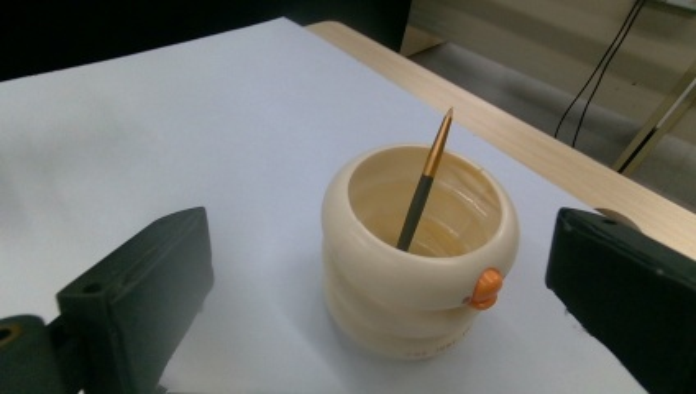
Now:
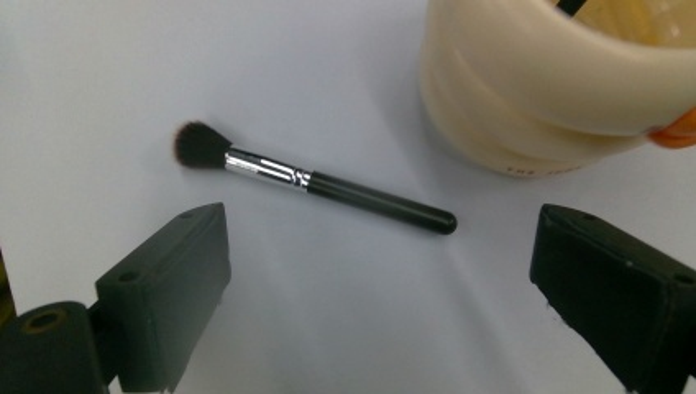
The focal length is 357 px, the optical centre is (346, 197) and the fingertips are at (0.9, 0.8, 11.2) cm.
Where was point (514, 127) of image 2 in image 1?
[397, 317]
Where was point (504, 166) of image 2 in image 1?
[404, 353]
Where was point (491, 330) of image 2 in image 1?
out of view
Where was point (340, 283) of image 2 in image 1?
out of view
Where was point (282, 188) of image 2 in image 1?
out of view
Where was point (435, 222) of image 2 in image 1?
out of view
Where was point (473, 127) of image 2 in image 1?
[371, 325]
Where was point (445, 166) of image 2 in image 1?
[359, 364]
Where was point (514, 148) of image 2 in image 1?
[404, 334]
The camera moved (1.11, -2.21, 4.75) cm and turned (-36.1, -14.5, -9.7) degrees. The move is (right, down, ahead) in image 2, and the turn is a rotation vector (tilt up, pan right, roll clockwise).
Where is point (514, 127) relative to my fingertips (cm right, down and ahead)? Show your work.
Same point in image 1: (397, 317)
Lens distortion: small
With the camera's turn undone = (397, 317) rotated by (36.1, 14.5, 9.7) degrees = (493, 100)
Disparity in y = 100 - 127 = -27 px
Pixels from centre = 100 - 197 = -97 px
Depth = (focal length · move down - pixels from centre · move ahead) / disparity = (357 · (-2.21) - (-97) · 4.75) / (-27) = (-788.97 - (-460.75)) / (-27) = -328.22 / (-27) = 12.2 cm
Right of the camera = (x - centre x) · depth / focal length = (514 - 346) · 12.2 / 357 = 5.7 cm
Down from the camera = (y - centre y) · depth / focal length = (127 - 197) · 12.2 / 357 = -2.4 cm
From the fingertips = (right, down, depth) - fingertips = (5.7, -2.4, 12.2) - (0.9, 0.8, 11.2) = (4.8, -3.2, 1.0) cm
Between the fingers? no
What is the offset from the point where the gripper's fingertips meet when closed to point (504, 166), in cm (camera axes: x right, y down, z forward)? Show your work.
Same point in image 1: (404, 353)
Lens distortion: small
With the camera's turn undone = (404, 353) rotated by (36.1, 14.5, 9.7) degrees = (489, 136)
Disparity in y = 136 - 166 = -30 px
Pixels from centre = 136 - 197 = -61 px
Depth = (focal length · move down - pixels from centre · move ahead) / disparity = (357 · (-2.21) - (-61) · 4.75) / (-30) = (-788.97 - (-289.75)) / (-30) = -499.22 / (-30) = 16.6 cm
Right of the camera = (x - centre x) · depth / focal length = (504 - 346) · 16.6 / 357 = 7.3 cm
Down from the camera = (y - centre y) · depth / focal length = (166 - 197) · 16.6 / 357 = -1.4 cm
From the fingertips = (right, down, depth) - fingertips = (7.3, -1.4, 16.6) - (0.9, 0.8, 11.2) = (6.4, -2.2, 5.4) cm
Between the fingers? no
